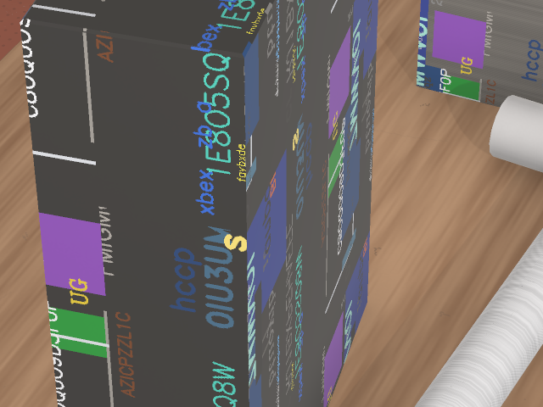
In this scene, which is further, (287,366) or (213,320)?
(287,366)

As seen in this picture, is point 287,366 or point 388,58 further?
point 388,58

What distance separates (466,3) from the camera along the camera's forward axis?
841 mm

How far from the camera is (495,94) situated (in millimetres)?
863

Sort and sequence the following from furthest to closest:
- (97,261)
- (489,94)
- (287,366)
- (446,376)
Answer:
(489,94) > (446,376) > (287,366) > (97,261)

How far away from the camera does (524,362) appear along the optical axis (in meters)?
0.720

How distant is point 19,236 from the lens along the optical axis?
79.9 centimetres

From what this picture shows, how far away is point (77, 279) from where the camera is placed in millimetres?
579

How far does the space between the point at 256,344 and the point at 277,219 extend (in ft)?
0.123

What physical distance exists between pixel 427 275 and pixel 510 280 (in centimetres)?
4.7

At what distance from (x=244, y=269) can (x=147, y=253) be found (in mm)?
29

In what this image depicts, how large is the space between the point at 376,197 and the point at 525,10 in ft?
0.332

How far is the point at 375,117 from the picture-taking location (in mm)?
862

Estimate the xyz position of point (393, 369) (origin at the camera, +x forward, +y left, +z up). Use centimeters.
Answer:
(73.9, -4.5, -6.2)

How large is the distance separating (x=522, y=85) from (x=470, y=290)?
121 mm

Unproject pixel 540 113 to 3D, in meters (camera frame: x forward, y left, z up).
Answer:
(0.819, -0.111, 0.037)

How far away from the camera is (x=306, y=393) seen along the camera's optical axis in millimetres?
677

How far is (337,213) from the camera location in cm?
67.5

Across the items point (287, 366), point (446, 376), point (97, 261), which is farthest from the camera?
point (446, 376)

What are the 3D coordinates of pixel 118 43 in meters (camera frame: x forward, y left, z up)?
(0.522, 0.040, 0.042)

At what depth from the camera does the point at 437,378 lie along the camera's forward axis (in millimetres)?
705

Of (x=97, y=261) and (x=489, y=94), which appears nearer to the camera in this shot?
(x=97, y=261)

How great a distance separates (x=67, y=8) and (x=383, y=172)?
320 millimetres
